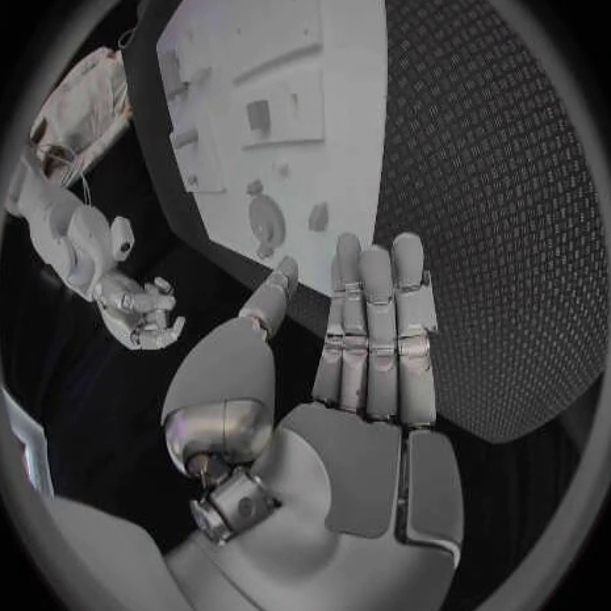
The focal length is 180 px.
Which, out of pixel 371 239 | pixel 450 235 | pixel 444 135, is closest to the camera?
pixel 444 135

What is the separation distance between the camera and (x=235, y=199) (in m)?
0.249

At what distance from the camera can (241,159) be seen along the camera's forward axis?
19.6 cm

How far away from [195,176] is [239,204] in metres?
0.105

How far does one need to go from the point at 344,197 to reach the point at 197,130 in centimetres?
23.0

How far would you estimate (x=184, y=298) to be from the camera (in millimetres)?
829

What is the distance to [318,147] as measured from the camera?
140mm

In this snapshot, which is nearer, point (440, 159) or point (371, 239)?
point (440, 159)

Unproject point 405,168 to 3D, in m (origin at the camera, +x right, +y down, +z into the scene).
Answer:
(0.079, -0.087, 0.114)

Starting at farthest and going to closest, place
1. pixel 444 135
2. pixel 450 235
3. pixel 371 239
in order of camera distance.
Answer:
1. pixel 371 239
2. pixel 450 235
3. pixel 444 135

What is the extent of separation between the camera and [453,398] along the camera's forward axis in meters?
0.212

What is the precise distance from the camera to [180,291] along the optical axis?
2.832ft

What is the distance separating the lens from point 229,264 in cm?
42.2

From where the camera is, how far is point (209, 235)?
38.7 cm

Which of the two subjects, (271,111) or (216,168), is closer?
(271,111)

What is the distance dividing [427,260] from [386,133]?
0.321ft

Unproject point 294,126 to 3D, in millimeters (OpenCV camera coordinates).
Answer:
(-10, -130, 132)

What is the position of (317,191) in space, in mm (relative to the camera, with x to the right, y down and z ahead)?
(12, -93, 169)

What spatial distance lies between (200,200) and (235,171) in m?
0.165

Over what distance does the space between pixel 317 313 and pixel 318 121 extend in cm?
22.2

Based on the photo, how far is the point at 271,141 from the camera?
0.154 meters

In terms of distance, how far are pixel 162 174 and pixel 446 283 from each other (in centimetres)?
67.0

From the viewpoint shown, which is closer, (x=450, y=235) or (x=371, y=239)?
(x=450, y=235)
